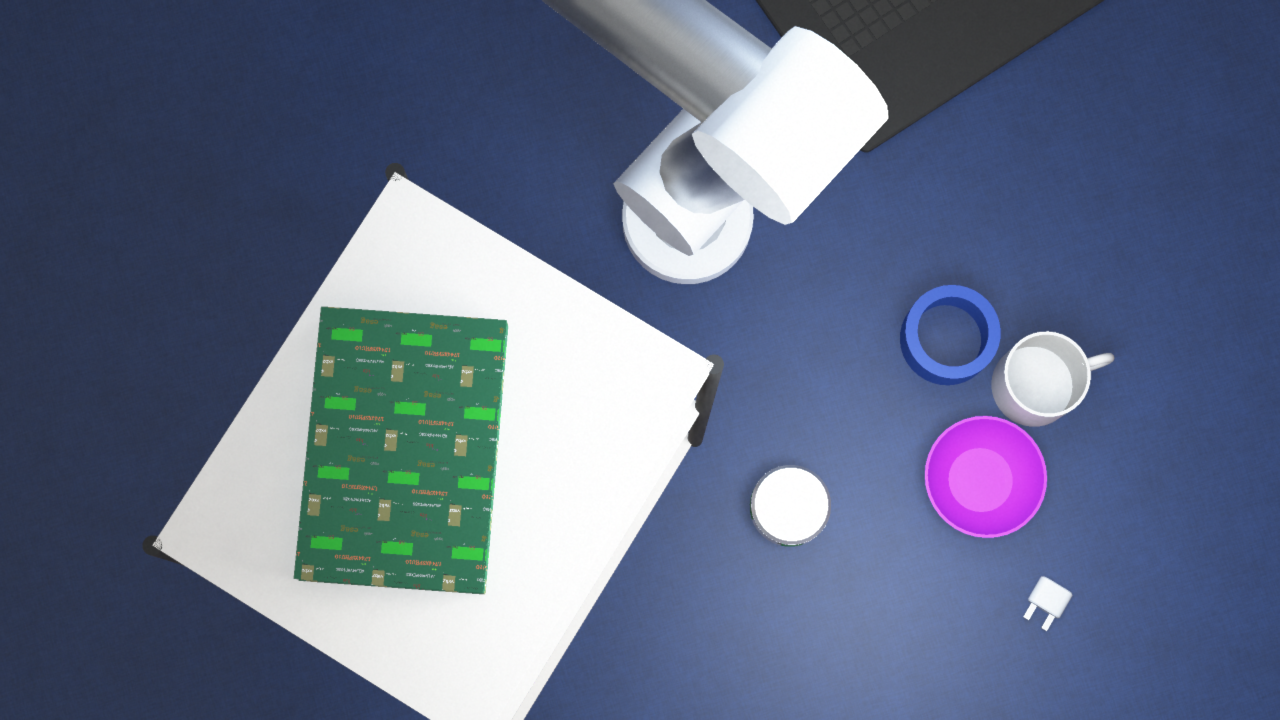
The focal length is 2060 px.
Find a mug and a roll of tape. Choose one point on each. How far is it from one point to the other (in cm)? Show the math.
Mug: pixel (1043, 378), depth ≈ 223.6 cm
Roll of tape: pixel (970, 306), depth ≈ 222.1 cm
Difference across the image ≈ 11.3 cm
Depth difference = 223.6 − 222.1 = 1.5 cm
Straight-line distance = √(difference across the image² + depth difference²) = √(11.3² + 1.5²) = 11.4 cm
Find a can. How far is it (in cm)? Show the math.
Location: (790, 505)
Opposite edges: (790, 465), (790, 546)
Apparent size = 546 − 465 = 81 px
True size ≈ 8.6 cm
Distance = focal length × true size ÷ apparent size = 2060 × 8.6 ÷ 81 = 218.7 cm
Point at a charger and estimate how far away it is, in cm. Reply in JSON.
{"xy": [1048, 600], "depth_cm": 218.6}
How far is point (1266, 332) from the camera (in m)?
2.250
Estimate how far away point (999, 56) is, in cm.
228.7
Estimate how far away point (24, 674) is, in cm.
218.2
